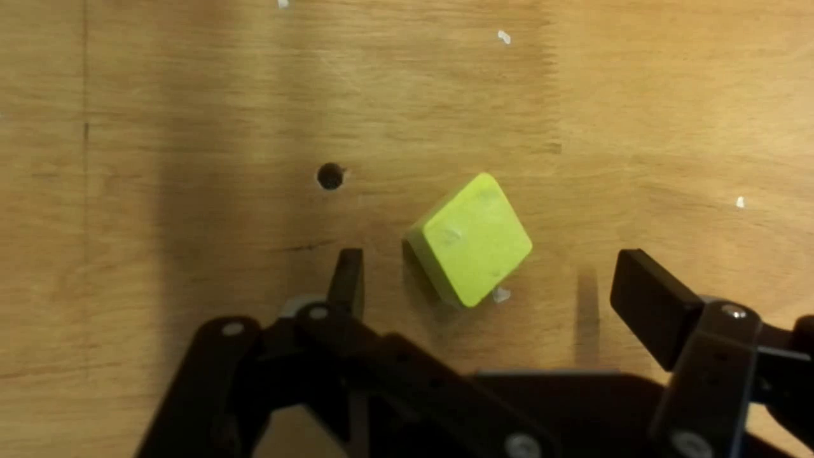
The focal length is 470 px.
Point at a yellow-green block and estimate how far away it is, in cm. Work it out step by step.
Pixel: (467, 239)
Endpoints: (427, 274), (514, 213)
Size in the image = √((514 - 427)² + (274 - 213)²) = 106 px
Physical size ≈ 3.6 cm
Distance from the camera = focal length · physical size / size in the image = 470 · 3.6 / 106 = 16.0 cm
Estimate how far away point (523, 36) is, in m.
0.185
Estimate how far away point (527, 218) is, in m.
0.179
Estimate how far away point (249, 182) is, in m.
0.164
